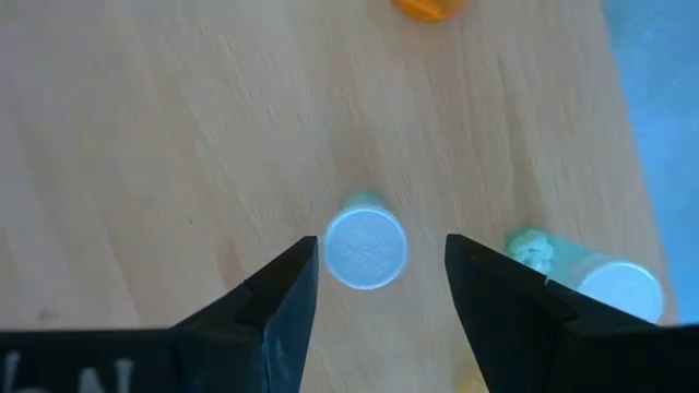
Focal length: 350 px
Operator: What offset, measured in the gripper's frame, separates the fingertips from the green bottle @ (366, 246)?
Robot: 0.004 meters to the left, 0.001 meters up and 0.003 meters forward
